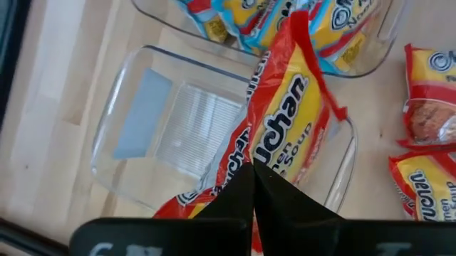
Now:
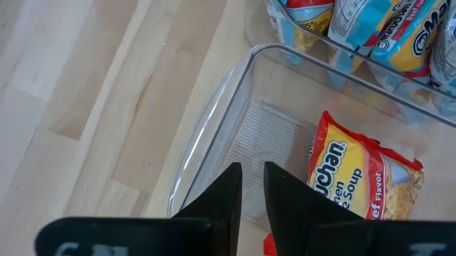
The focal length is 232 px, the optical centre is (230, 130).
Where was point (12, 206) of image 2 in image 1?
[48, 169]
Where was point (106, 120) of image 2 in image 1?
[94, 110]
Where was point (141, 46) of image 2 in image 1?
[111, 55]
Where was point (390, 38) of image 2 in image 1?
[257, 28]
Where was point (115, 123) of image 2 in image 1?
[100, 111]
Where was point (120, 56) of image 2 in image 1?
[99, 64]
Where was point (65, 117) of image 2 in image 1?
[71, 110]
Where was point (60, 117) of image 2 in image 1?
[68, 111]
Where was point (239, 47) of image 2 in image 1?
[177, 45]
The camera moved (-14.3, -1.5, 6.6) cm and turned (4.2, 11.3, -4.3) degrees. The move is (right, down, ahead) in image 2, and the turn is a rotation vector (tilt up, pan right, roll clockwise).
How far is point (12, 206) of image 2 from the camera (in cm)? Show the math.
Same point in image 1: (48, 169)
Lens distortion: small
With the camera's turn undone = (48, 169) rotated by (-4.2, -11.3, 4.3) degrees = (-49, 178)
Shift in x = -49 - 12 = -61 px
Pixels from centre = -49 - 230 = -279 px
Depth = (focal length * move right - pixels from centre * move ahead) / shift = (232 * (-14.3) - (-279) * 6.6) / (-61) = (-3317.6 - (-1841.4)) / (-61) = -1476.2 / (-61) = 24.2 cm
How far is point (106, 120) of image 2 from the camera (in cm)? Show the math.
Same point in image 1: (94, 110)
Lens distortion: small
With the camera's turn undone = (94, 110) rotated by (-4.2, -11.3, 4.3) degrees = (26, 112)
Shift in x = 26 - 106 = -80 px
Pixels from centre = 26 - 230 = -204 px
Depth = (focal length * move right - pixels from centre * move ahead) / shift = (232 * (-14.3) - (-204) * 6.6) / (-80) = (-3317.6 - (-1346.4)) / (-80) = -1971.2 / (-80) = 24.6 cm
